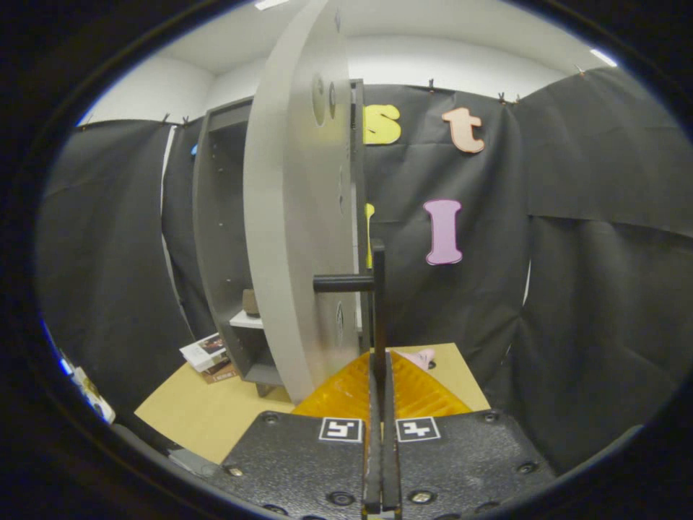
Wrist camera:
wooden tabletop pixel: (211, 412)
pixel (172, 271) depth: 1.035 m
